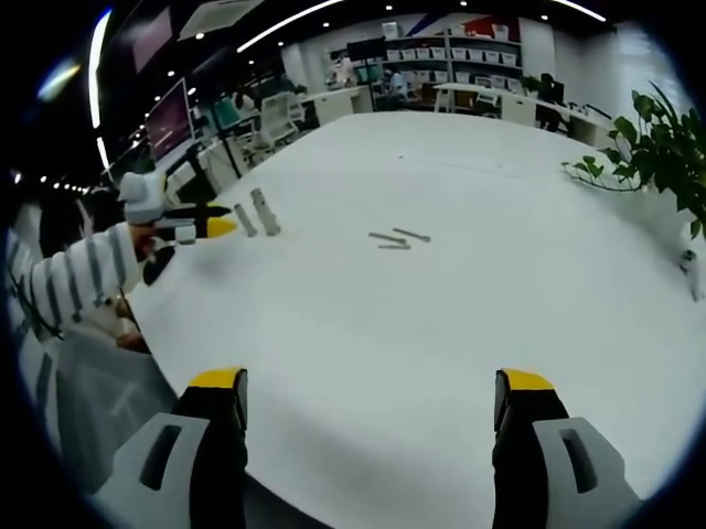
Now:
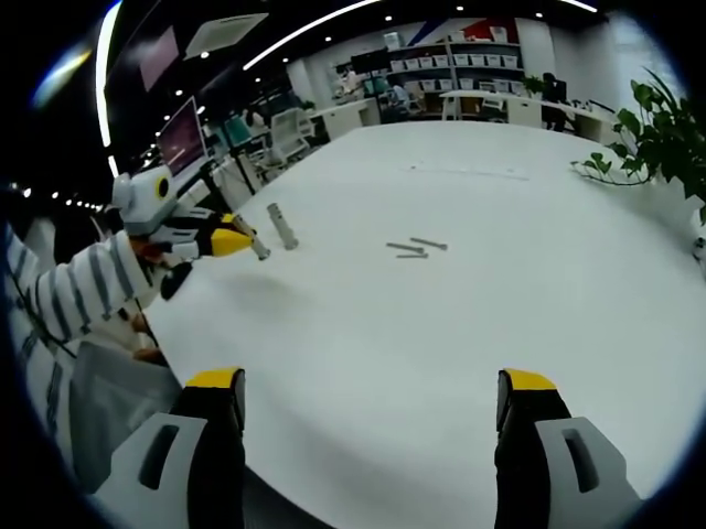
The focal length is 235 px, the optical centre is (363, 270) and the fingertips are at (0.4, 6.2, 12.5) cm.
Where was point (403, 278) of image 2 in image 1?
[388, 269]
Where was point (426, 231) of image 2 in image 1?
[411, 223]
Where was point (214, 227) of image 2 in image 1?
[208, 215]
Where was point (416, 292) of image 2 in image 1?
[398, 284]
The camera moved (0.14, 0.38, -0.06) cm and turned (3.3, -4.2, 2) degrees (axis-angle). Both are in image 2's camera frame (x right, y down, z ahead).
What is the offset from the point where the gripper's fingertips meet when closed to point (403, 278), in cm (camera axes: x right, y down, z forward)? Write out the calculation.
Same point in image 1: (388, 269)
Lens distortion: small
Without the rotation = (388, 269) rotated by (-3.3, 4.2, -2) degrees = (406, 281)
Parallax in x = 406 - 403 = 3 px, too small to triangulate
Estimated depth ≈ 26.6 cm
Right of the camera = (x - centre x) * depth / focal length = (403 - 363) * 26.6 / 235 = 4.5 cm
Down from the camera = (y - centre y) * depth / focal length = (278 - 270) * 26.6 / 235 = 0.9 cm
Offset = (right, down, depth) - fingertips = (4.5, 0.9, 26.6) - (0.4, 6.2, 12.5) = (4.1, -5.3, 14.1) cm
Between the fingers? no
